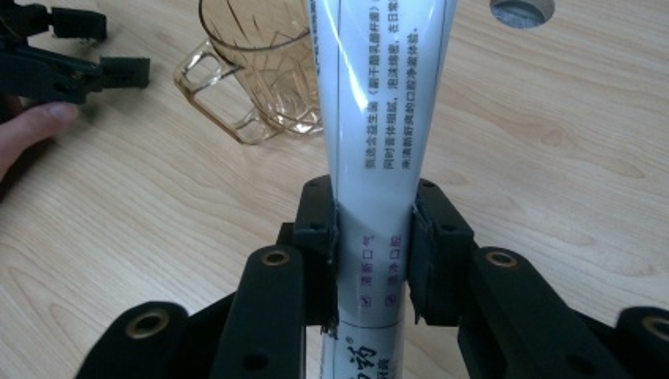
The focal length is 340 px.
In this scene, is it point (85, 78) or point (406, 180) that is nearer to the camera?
point (406, 180)

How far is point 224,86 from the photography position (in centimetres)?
29.3

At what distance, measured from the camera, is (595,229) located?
0.705ft

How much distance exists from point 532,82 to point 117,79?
324mm

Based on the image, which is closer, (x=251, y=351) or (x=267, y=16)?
(x=251, y=351)

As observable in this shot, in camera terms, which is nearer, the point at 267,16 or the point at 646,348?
the point at 646,348

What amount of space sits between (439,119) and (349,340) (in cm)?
20.1

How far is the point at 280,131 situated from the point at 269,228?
0.073 m

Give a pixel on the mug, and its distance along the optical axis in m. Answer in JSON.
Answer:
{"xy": [261, 71], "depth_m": 0.184}

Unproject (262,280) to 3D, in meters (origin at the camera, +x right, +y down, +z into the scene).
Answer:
(-0.013, 0.017, 0.064)

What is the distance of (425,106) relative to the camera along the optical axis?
77 mm

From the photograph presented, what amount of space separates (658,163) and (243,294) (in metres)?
0.284

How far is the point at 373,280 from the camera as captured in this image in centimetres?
8.9

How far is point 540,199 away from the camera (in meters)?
0.226

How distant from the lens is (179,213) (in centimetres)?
25.4

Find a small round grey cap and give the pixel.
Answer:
(523,8)

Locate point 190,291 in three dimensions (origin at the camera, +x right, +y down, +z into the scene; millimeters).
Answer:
(-98, 70, 233)

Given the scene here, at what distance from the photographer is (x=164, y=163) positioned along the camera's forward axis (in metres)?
0.272

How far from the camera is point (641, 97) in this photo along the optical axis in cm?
24.2
